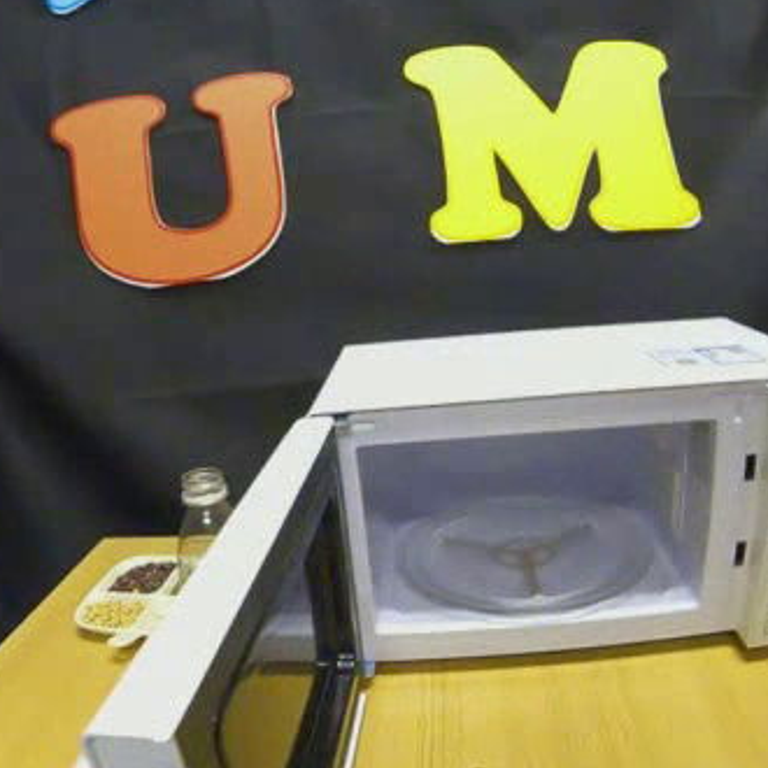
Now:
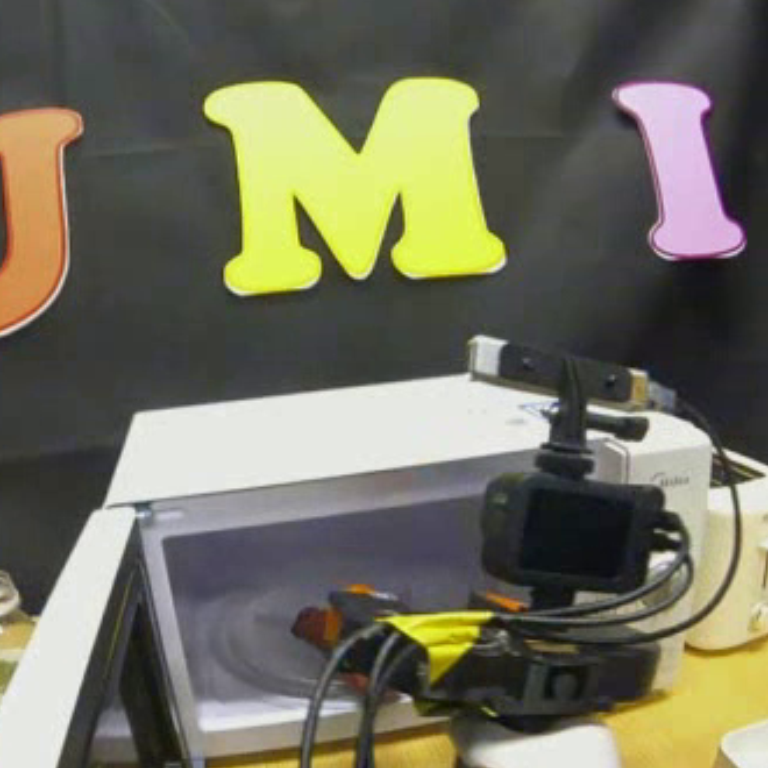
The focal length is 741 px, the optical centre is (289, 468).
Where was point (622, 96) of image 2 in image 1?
out of view
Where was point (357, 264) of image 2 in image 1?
[556, 216]
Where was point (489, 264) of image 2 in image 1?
[685, 219]
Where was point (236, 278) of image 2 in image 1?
[441, 227]
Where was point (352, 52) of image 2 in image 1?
[542, 17]
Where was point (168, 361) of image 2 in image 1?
[380, 304]
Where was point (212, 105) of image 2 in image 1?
[412, 68]
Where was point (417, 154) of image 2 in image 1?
[610, 114]
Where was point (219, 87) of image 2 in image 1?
[418, 51]
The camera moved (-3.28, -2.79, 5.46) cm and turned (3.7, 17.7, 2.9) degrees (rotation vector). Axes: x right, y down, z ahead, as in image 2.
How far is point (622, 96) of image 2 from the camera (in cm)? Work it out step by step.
Same point in image 1: out of view, so can't triangulate
Estimated depth ≈ 81.5 cm
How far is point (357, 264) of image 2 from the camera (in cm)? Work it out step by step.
Same point in image 1: (556, 216)
Lens distortion: too large to triangulate
Estimated depth ≈ 84.0 cm
